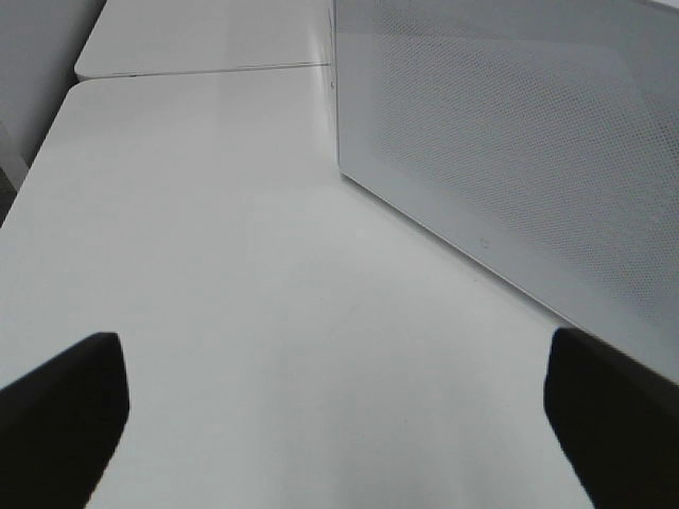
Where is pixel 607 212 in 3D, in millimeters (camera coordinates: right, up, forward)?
(167, 12, 326)

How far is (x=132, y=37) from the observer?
0.767 meters

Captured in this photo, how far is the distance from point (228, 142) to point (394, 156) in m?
0.220

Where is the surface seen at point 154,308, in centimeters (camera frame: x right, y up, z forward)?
(-15.3, -6.4, 44.0)

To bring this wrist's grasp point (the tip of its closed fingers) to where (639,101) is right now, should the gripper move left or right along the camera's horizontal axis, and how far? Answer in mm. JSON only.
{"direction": "right", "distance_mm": 159}

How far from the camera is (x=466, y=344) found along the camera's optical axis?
0.402 metres

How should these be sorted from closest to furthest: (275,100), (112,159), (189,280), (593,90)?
(593,90) < (189,280) < (112,159) < (275,100)

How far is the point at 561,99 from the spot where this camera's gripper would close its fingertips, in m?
0.255

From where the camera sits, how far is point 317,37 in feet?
2.428

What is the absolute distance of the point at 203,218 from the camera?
0.509 m

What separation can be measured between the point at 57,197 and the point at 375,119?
33.8 centimetres

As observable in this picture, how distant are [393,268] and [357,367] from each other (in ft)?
0.325

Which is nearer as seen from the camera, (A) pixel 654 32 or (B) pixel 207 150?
(A) pixel 654 32

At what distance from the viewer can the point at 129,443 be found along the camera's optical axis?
0.364m

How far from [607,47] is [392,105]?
17.5 centimetres

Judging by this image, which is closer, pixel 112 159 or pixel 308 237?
pixel 308 237

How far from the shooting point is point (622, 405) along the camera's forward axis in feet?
0.309

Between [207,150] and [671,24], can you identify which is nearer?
[671,24]

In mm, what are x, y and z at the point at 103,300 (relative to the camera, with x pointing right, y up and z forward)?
(-199, -59, 449)

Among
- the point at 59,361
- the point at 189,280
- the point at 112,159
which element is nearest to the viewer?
the point at 59,361

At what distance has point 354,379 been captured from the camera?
0.387 meters

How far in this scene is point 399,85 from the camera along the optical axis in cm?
40.3

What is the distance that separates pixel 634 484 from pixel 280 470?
29.3 cm

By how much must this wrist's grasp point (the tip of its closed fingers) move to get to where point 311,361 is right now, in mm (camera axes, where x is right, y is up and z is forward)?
(-20, -67, 278)

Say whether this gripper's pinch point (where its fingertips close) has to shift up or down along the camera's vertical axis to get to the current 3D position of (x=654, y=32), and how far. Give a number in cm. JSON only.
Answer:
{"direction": "up", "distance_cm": 12.9}

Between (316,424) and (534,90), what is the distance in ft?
0.858

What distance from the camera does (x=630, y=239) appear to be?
324mm
